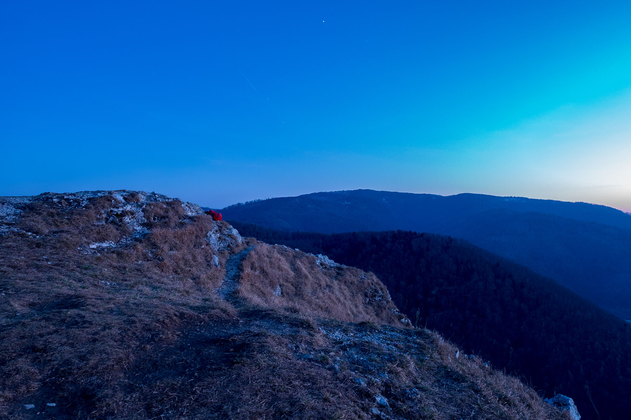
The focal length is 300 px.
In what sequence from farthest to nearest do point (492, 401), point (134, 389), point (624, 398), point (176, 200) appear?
point (624, 398), point (176, 200), point (492, 401), point (134, 389)

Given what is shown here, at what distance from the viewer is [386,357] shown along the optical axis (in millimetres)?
7652

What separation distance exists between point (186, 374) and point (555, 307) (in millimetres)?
80568

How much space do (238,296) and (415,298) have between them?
202 feet

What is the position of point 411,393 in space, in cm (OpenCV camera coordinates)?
(193, 368, 596)

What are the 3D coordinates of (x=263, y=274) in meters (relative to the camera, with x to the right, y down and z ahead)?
(-3.28, 4.09, 18.81)

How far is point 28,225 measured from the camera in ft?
46.8

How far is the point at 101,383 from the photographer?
504cm

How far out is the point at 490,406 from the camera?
19.6 ft

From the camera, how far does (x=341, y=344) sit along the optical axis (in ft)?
26.8

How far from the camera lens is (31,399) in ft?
15.0

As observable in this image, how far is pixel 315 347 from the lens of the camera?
7477 millimetres

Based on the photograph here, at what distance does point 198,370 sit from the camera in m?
5.69

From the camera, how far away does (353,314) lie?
20625 millimetres

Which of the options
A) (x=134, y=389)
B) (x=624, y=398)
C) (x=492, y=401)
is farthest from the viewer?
(x=624, y=398)

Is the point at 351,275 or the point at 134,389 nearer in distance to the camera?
the point at 134,389

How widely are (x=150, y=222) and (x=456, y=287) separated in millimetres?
67843

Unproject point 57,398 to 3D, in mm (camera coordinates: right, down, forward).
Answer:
(-4044, 2953, 4656)

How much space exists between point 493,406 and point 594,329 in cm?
7603

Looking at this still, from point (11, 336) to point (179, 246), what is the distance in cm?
1141

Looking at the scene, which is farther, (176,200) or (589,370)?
(589,370)

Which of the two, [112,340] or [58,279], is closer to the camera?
[112,340]

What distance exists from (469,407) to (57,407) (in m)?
7.13
